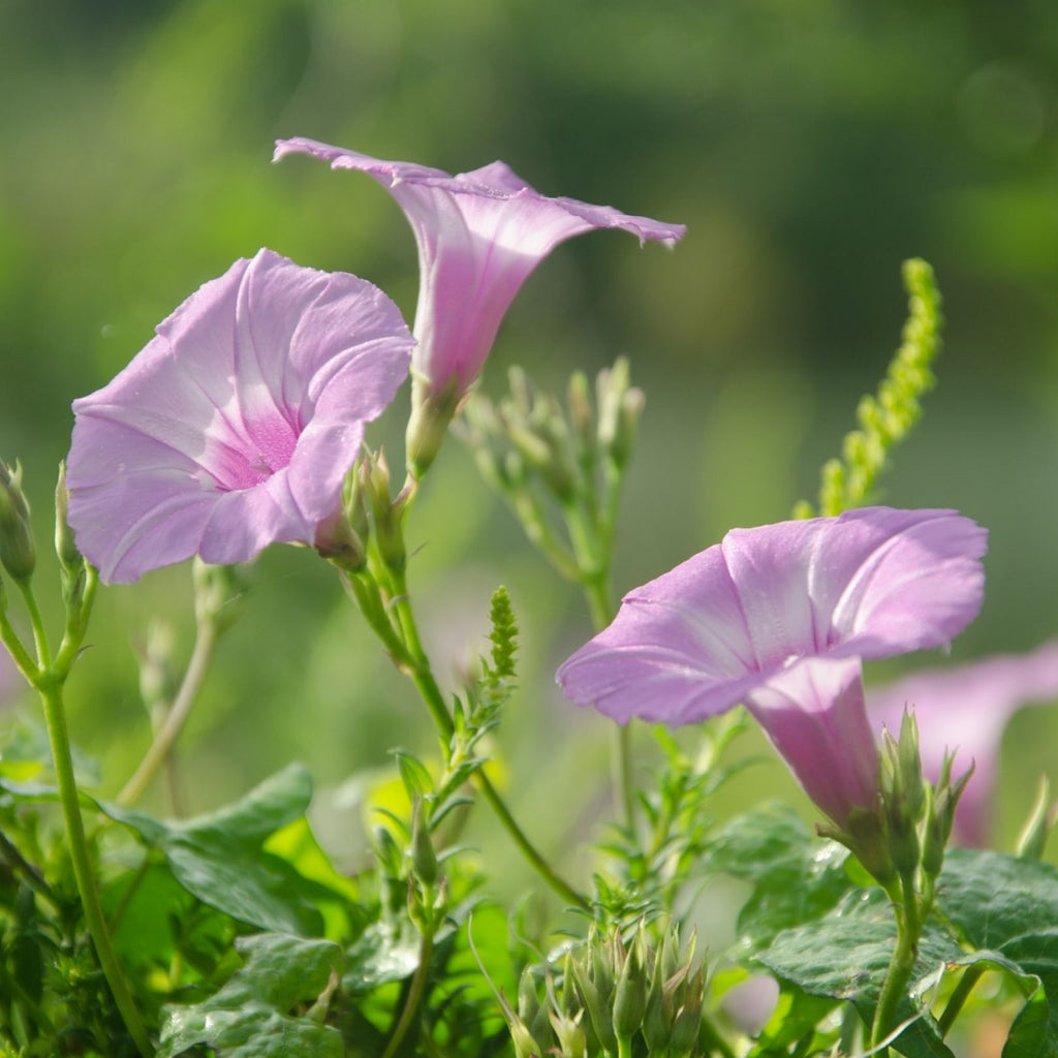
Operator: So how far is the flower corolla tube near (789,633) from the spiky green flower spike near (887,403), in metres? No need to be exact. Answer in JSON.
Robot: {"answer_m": 0.06}
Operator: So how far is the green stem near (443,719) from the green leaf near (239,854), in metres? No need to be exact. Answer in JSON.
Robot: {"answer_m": 0.04}
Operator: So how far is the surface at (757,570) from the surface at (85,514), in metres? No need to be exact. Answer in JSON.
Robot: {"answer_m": 0.07}
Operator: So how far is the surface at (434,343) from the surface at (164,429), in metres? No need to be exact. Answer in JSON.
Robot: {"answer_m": 0.04}
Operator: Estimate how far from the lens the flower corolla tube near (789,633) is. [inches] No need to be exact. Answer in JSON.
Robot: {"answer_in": 8}
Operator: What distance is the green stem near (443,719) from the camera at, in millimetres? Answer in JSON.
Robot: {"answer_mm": 217}
